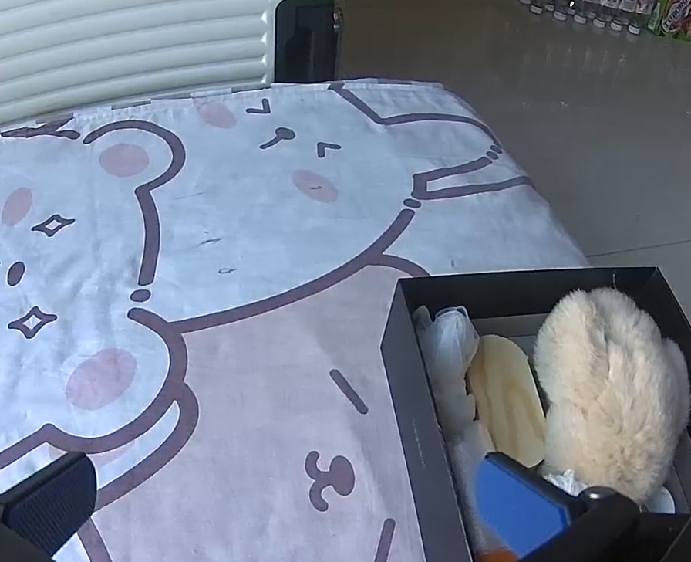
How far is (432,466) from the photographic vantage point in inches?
11.04

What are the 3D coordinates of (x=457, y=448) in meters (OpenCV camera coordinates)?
(0.060, 0.087, 0.292)

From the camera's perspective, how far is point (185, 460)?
31.4 centimetres

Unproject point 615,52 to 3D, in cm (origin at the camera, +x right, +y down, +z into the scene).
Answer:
(66.6, -56.1, 122.2)

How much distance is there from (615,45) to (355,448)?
53.05 inches

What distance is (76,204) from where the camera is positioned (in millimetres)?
449

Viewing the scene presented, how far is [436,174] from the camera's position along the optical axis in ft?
1.671

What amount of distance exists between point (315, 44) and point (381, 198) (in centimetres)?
21.1

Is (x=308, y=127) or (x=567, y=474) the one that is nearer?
(x=567, y=474)

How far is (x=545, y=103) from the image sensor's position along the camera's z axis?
98.7 centimetres

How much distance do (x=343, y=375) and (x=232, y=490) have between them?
10.2cm

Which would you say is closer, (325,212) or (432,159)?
(325,212)

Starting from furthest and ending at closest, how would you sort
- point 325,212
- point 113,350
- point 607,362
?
1. point 325,212
2. point 113,350
3. point 607,362

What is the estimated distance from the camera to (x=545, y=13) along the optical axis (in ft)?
4.222

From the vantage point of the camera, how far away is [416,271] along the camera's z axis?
1.406 feet

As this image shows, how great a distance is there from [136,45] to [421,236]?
327mm

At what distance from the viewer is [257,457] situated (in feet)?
1.053

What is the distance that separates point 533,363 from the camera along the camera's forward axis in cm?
36.1

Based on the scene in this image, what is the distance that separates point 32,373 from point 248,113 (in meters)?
0.322

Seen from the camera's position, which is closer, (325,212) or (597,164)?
(325,212)

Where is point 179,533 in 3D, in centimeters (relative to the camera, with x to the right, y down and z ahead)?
(-8.9, 13.8, 28.5)

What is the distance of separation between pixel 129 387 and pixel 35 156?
0.280 meters

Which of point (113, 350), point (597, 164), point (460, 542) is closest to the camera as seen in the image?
point (460, 542)
